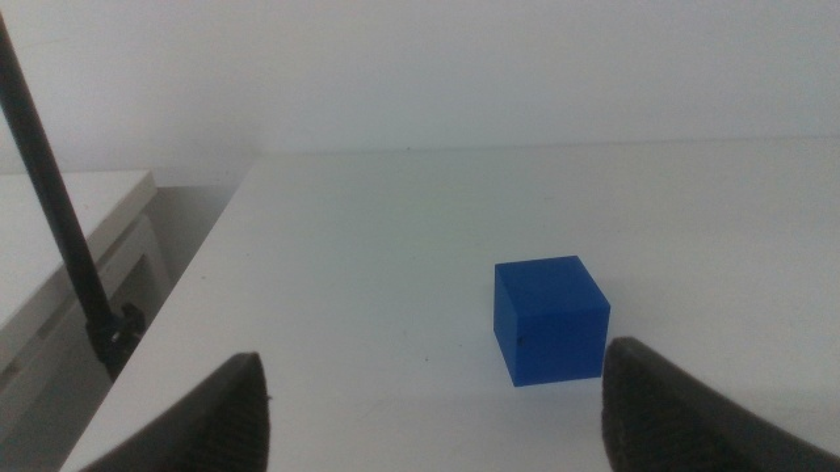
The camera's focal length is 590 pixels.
### Test item: indicate whether the blue cube is located left or right of the gripper. Tell me briefly.
Going by the photo, right.

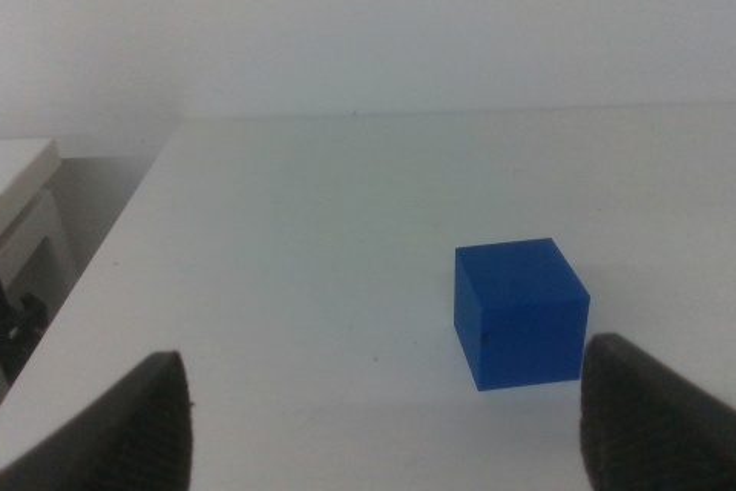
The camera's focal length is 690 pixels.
### Test item: indicate whether the blue cube is located left or right of the gripper. Tell me briefly.
Going by the photo, right.

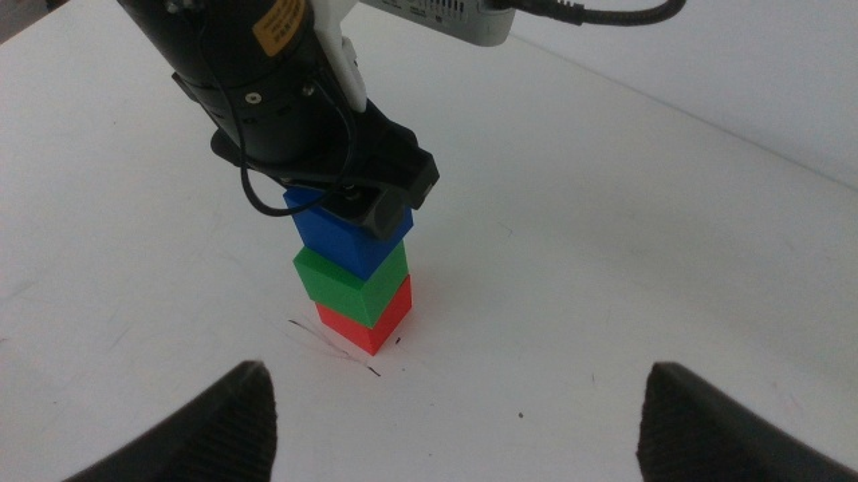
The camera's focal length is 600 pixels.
### Test item: indicate whether the green cube is located left or right of the gripper. Tell me briefly.
Going by the photo, left.

